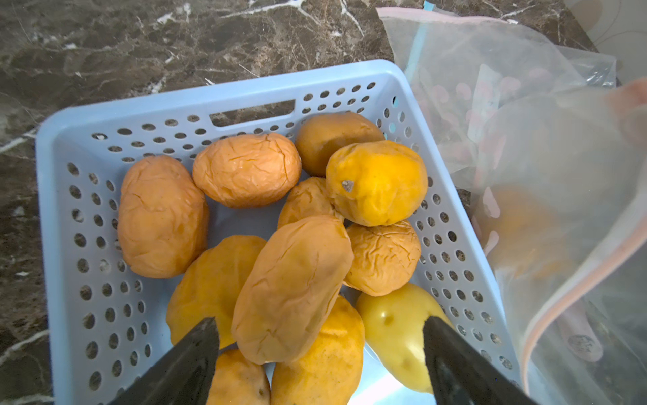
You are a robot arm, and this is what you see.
Sideways, where's the yellow-green potato @ (394,314) compared to the fingertips?
A: 5.8 cm to the left
B: 5.8 cm to the right
Answer: B
Is the fingertip distance to the wrinkled orange potato @ (162,207) shorter than 30 cm?
A: No
B: Yes
Answer: B
What lateral offset separates the light blue perforated basket @ (106,305) from the gripper's fingertips?
A: 13.0 cm to the left
B: 13.0 cm to the right
Answer: A
How far forward is the yellow-green potato @ (394,314), measured from the fingertips along where the gripper points?
A: 3.2 cm
B: 5.9 cm
Answer: B
Please tell me the depth of the light blue perforated basket @ (106,305) as seen from the camera.
A: 13.7 cm
B: 53.4 cm
C: 6.9 cm
D: 27.0 cm
Answer: A
